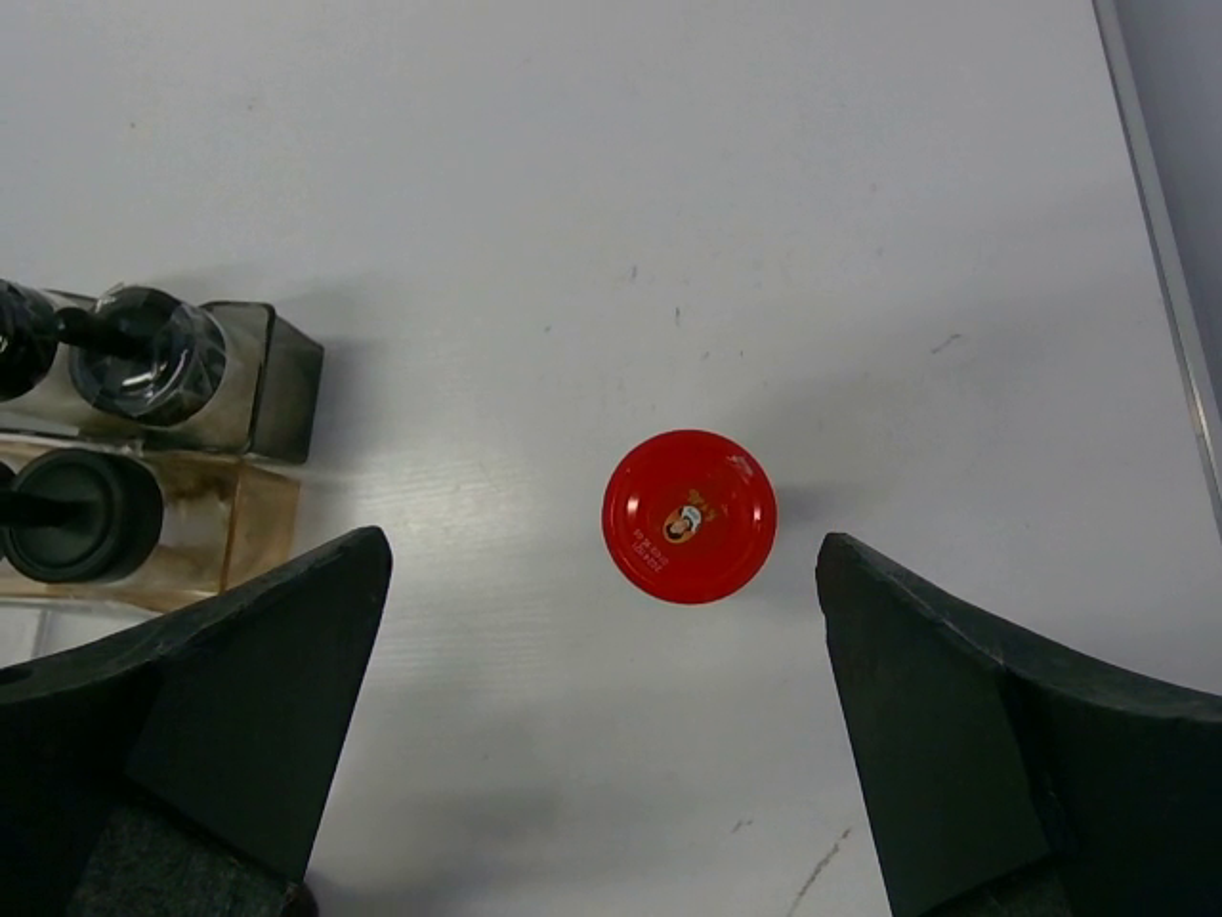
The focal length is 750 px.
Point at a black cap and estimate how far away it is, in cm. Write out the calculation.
Pixel: (111, 533)
Edge pixels: (82, 449), (82, 581)
Span in pixels = 581 - 449 = 132 px
Actual span: about 5.8 cm
Depth = focal length * actual span / span in pixels = 750 * 5.8 / 132 = 33.0 cm
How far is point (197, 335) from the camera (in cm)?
34.3
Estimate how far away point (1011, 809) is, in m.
0.07
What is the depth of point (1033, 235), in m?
0.42
